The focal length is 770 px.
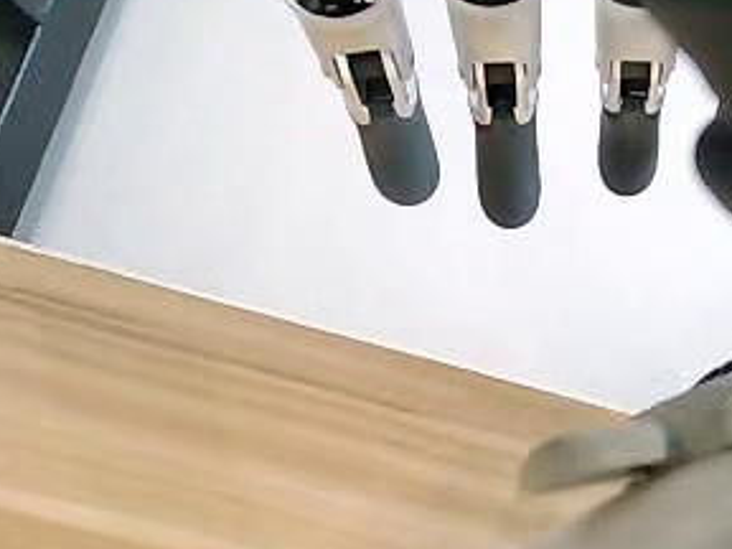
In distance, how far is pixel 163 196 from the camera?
22.9 centimetres

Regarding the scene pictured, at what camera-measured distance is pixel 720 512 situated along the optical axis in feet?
0.207

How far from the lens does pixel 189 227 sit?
0.743 feet

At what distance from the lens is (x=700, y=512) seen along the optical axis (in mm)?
64

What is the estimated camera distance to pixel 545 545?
0.085 m
